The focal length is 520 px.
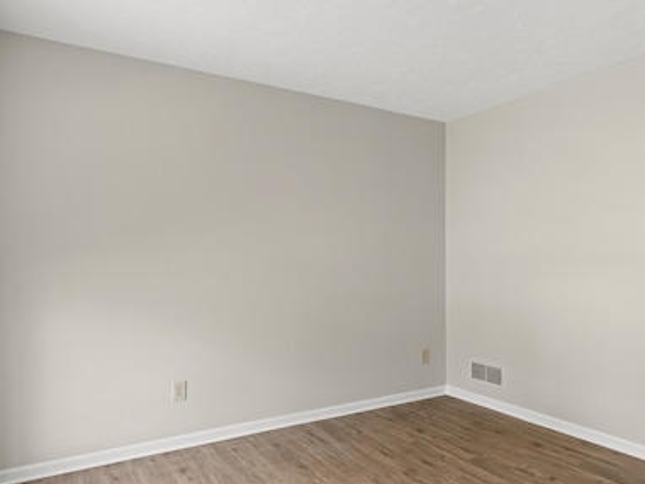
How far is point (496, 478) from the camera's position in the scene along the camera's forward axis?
2.73 metres

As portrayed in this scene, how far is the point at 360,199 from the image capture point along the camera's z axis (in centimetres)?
416

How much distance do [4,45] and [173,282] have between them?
156 centimetres

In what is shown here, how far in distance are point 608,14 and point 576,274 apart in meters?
1.64

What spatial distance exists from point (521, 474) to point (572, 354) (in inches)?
39.5

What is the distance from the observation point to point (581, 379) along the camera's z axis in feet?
10.7

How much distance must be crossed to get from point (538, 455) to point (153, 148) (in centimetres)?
305

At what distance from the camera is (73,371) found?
3.18 m

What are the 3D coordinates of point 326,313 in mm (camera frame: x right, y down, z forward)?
(50, 548, 3969)

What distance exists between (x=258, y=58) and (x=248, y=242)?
1189mm

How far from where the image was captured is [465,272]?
4.33 meters

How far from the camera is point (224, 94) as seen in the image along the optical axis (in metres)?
3.68

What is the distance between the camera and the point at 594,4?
2415 mm

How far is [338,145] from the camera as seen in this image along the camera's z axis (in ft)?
13.4

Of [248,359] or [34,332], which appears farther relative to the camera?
[248,359]

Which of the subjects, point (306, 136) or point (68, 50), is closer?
point (68, 50)

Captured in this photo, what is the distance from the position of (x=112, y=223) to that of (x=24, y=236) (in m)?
0.44

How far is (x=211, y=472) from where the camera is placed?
3014mm

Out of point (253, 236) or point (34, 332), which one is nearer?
point (34, 332)

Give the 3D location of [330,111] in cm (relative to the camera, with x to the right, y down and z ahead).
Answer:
(8, -100, 407)

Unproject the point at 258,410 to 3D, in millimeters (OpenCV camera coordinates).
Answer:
(-428, 1183, 3684)
